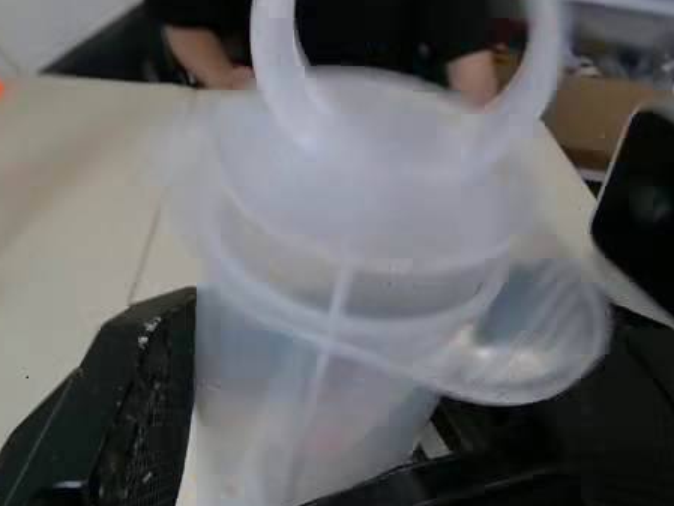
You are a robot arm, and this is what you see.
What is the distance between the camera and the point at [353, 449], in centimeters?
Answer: About 9.2 cm
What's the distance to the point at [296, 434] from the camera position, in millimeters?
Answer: About 89 mm
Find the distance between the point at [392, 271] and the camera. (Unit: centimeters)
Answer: About 7.4 cm
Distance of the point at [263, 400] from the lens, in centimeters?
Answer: About 8.7 cm
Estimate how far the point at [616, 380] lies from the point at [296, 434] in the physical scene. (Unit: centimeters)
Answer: About 4.5 cm
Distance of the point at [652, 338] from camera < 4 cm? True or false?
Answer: False
